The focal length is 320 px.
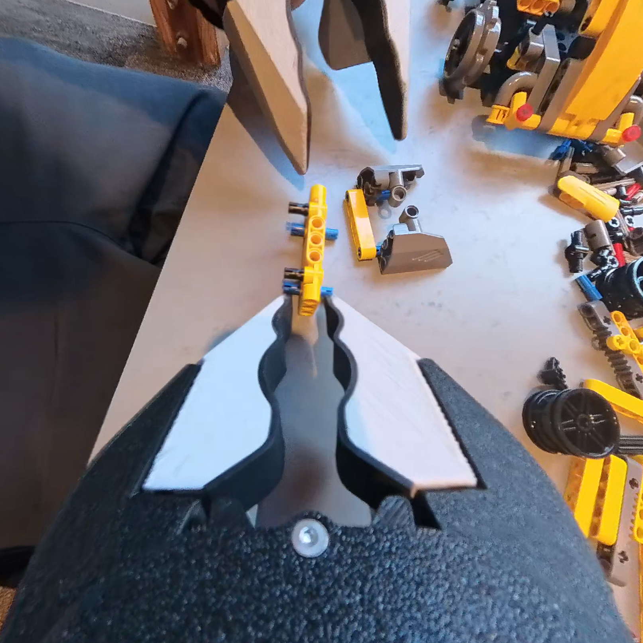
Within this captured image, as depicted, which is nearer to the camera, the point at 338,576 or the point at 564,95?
the point at 338,576

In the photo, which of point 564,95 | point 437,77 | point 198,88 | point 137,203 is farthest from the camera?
point 198,88

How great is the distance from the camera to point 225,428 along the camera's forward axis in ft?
0.240

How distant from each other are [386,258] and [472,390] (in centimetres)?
7.8

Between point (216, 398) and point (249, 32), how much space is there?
139mm

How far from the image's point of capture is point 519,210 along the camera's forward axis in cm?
19.6

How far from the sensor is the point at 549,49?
0.579 ft

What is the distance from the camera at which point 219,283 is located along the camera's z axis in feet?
0.507

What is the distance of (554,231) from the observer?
0.642 feet

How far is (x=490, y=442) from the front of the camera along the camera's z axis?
7.2cm

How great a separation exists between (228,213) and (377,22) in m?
0.110

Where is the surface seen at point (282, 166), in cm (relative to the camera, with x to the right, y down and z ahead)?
(-2.2, -8.4, 17.9)

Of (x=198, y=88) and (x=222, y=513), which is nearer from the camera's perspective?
(x=222, y=513)

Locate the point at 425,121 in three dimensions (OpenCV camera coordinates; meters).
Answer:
(0.063, -0.121, 0.203)

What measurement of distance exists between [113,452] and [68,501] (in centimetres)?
1.1

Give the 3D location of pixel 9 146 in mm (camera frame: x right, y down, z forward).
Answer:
(-253, -141, 259)

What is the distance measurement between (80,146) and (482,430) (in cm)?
37.0

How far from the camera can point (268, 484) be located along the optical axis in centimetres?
7.1

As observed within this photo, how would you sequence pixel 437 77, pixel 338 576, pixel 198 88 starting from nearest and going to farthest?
1. pixel 338 576
2. pixel 437 77
3. pixel 198 88

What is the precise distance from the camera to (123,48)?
101.5 cm

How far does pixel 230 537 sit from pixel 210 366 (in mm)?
51

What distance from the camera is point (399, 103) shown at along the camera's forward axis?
16.7cm

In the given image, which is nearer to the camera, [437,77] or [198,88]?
[437,77]
